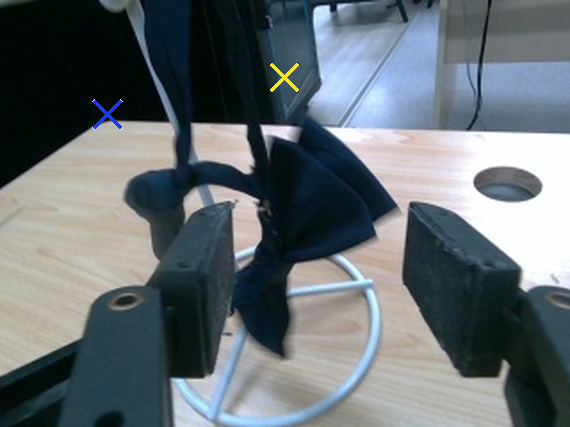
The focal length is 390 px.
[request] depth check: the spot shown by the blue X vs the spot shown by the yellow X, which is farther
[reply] The spot shown by the yellow X.
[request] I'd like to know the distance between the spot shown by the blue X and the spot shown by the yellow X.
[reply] 71 cm.
